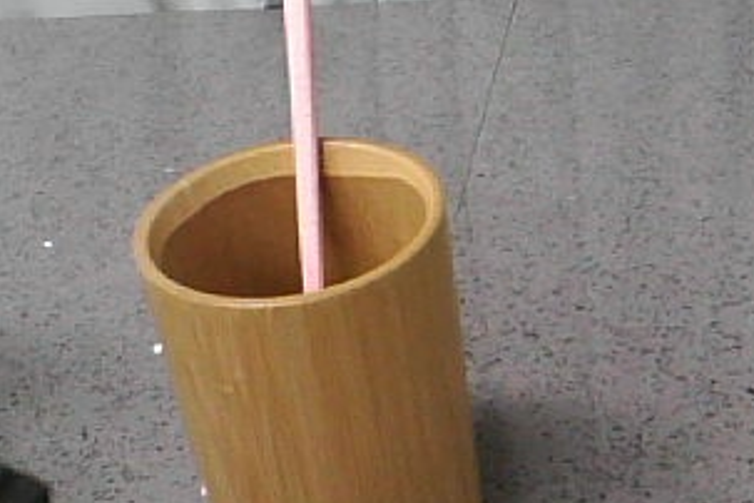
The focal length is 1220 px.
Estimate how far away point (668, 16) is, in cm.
70.0
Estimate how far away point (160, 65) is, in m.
0.730
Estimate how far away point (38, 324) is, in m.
0.521
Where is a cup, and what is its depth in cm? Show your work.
Position in the image: (324, 404)
Edge pixels: (185, 422), (464, 384)
Size in the image = sqrt((464 - 185)^2 + (422 - 384)^2) = 282 px
Actual size ≈ 7.5 cm
Depth = focal length * actual size / size in the image = 1220 * 7.5 / 282 = 32.4 cm
